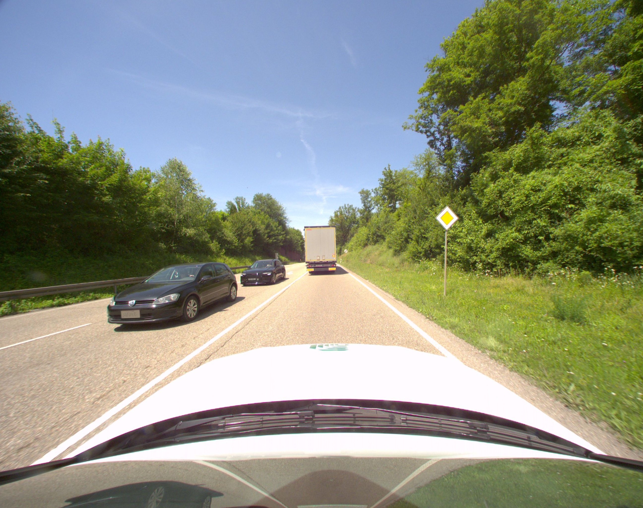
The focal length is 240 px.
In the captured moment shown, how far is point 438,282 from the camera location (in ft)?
34.9

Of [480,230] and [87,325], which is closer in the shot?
[87,325]

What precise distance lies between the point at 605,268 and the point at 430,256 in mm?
10043

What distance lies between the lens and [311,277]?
17.3 metres

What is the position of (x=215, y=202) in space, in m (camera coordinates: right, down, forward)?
(-15.87, -7.13, 34.61)

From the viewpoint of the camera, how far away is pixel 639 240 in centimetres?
624

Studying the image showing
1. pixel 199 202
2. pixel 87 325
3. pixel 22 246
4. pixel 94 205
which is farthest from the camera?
pixel 199 202

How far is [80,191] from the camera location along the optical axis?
12769 mm

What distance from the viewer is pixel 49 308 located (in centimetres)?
892

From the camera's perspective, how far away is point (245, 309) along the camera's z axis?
6.92 meters

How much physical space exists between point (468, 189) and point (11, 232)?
2421 centimetres

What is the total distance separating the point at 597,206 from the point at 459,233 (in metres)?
5.56

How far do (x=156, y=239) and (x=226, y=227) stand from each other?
755 inches

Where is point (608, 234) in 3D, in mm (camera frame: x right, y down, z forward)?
(7752, -502, 6609)

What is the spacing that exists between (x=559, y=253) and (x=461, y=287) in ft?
10.3

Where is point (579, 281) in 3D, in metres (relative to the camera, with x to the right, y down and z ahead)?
(7.63, 0.87, 7.25)

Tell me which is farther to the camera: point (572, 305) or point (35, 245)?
point (35, 245)

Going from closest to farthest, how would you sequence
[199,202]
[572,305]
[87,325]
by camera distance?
[572,305]
[87,325]
[199,202]

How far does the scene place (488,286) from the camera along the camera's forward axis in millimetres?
8713

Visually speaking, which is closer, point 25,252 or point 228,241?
point 25,252

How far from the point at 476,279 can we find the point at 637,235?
4452mm

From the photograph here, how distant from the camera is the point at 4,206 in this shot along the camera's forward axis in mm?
10334

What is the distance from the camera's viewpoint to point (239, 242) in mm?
39437
